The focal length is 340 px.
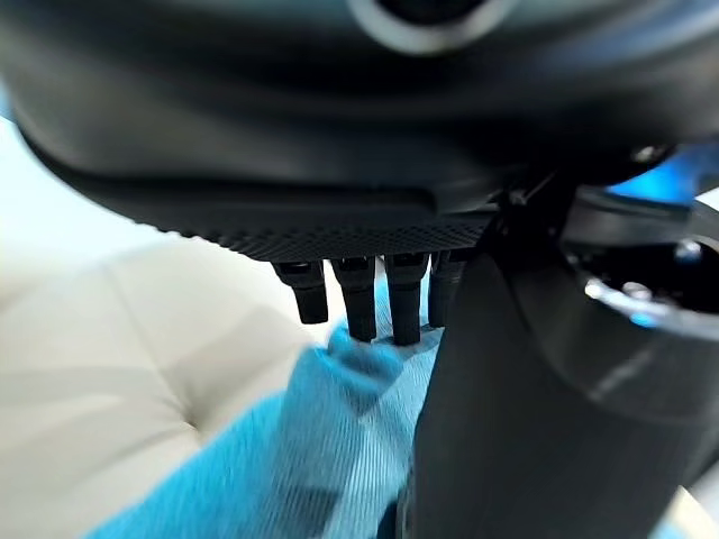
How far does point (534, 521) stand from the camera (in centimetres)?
6.1

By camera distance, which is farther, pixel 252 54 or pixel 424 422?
pixel 424 422

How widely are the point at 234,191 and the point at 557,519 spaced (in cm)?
8.2

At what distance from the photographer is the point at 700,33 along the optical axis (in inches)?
1.63

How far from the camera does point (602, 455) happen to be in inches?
2.08

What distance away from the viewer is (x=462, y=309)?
6.8cm

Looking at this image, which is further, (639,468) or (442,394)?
(442,394)

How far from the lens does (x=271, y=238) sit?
0.258 feet

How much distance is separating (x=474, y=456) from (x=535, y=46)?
6.9cm

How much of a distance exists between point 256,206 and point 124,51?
0.028m

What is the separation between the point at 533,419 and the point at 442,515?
0.127 ft

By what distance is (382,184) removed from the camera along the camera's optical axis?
0.061 m

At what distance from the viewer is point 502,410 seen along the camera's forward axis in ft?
0.200

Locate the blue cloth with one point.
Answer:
[337, 437]

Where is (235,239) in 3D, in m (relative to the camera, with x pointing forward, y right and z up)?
(0.078, -0.032, 0.010)

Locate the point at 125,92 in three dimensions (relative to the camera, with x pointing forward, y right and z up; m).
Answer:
(0.047, -0.035, 0.026)

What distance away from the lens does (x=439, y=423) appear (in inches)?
3.01
